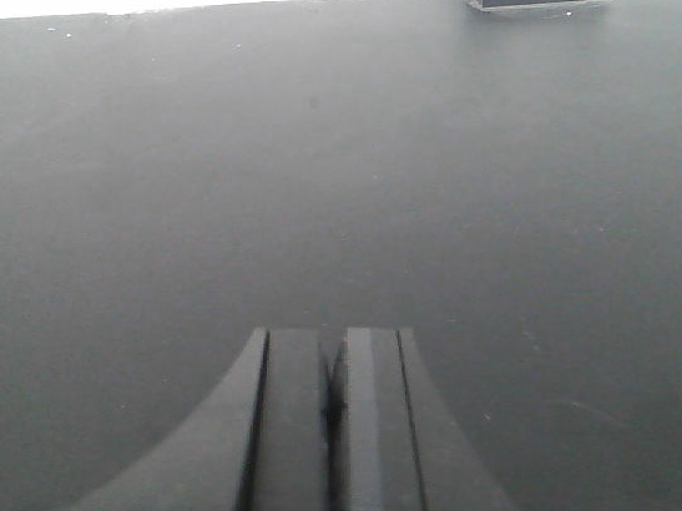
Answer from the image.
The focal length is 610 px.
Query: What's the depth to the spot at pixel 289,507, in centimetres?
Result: Roughly 7.6 cm
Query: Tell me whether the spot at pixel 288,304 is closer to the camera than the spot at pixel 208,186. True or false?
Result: True
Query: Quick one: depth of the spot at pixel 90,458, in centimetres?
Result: Roughly 25.9 cm
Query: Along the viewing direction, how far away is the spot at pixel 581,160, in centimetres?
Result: Roughly 42.7 cm
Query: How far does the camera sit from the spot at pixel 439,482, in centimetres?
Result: Roughly 7.6 cm
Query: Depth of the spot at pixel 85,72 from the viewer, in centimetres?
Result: Roughly 63.3 cm
